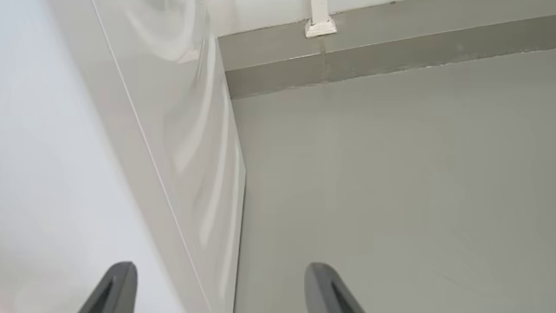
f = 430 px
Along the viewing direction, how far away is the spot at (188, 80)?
Around 440 mm
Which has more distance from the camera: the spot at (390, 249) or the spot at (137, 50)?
The spot at (390, 249)
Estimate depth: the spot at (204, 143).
Around 479 mm
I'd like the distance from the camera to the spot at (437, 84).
Around 943 mm
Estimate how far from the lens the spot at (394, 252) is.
Around 597 mm
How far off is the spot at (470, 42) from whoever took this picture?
Around 988 mm
